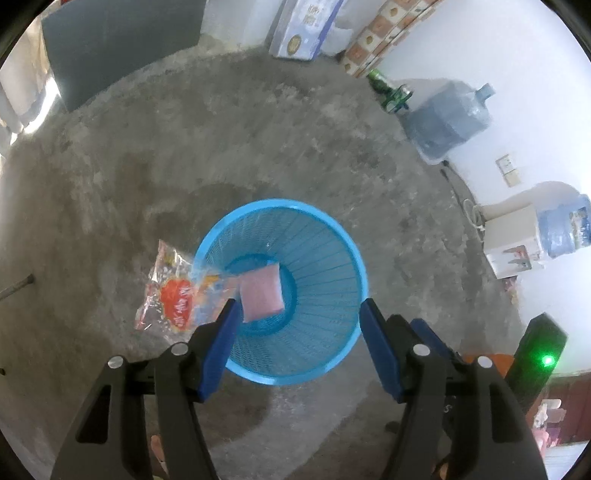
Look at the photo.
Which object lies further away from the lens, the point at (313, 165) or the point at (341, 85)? the point at (341, 85)
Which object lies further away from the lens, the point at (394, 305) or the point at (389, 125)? the point at (389, 125)
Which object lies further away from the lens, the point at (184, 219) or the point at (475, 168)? the point at (475, 168)
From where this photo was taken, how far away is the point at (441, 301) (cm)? approximately 67.5 centimeters
